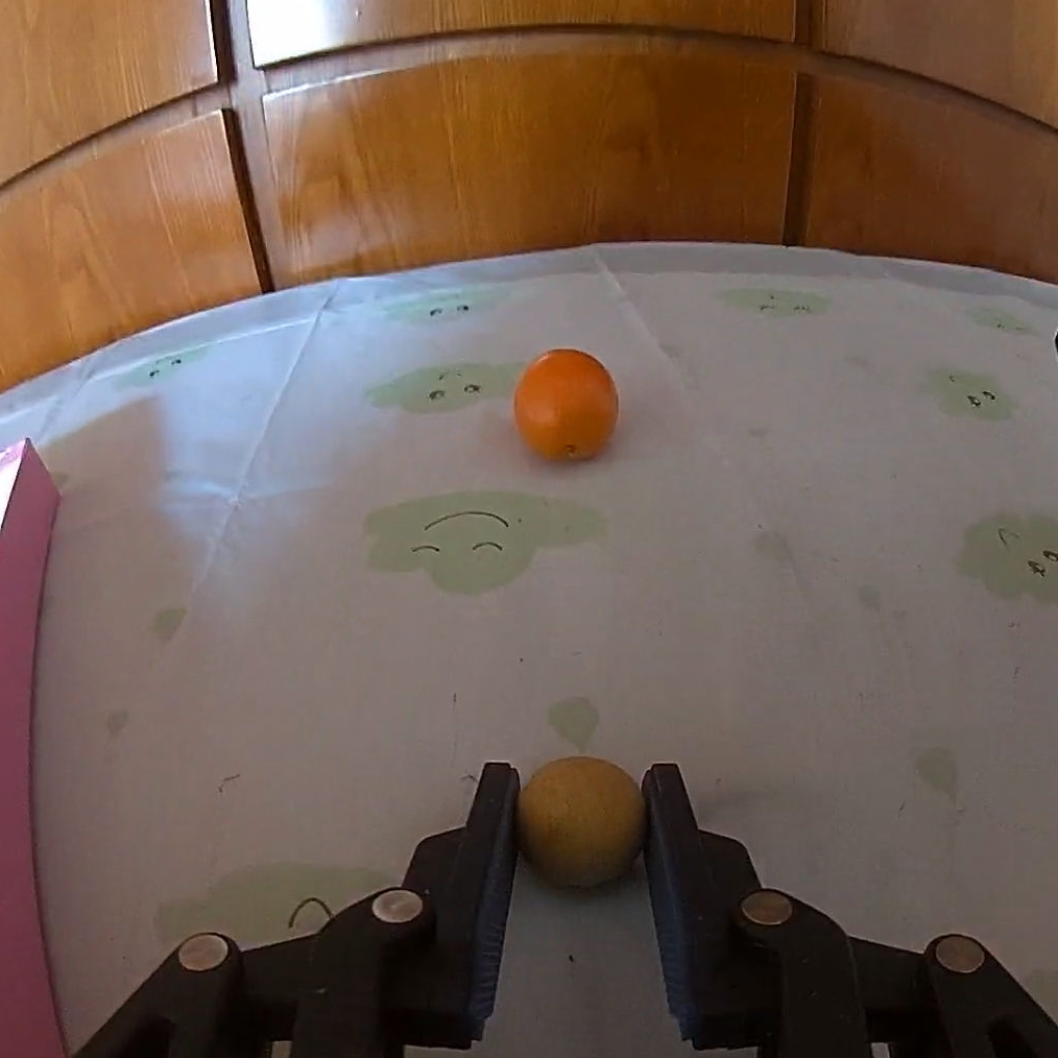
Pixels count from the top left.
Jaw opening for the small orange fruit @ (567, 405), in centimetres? 3.3 cm
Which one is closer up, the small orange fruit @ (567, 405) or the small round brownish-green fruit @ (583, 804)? the small round brownish-green fruit
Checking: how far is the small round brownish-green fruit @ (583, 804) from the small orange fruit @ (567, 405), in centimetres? 13.2 cm
